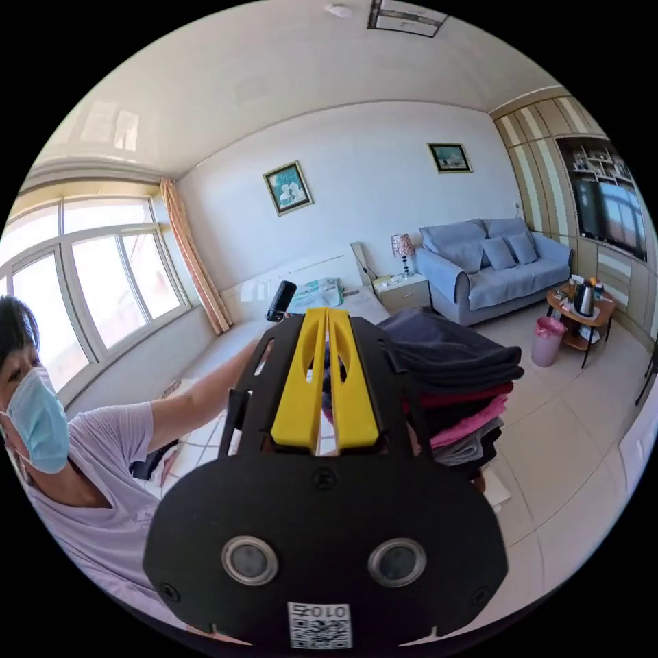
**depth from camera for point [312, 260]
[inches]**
81.9 inches

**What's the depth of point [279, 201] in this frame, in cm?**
181.3 centimeters

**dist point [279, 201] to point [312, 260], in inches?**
31.3 inches

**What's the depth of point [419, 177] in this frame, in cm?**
156.2 centimeters

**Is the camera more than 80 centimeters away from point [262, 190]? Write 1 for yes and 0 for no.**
1

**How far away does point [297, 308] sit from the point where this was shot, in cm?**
183.0 centimeters

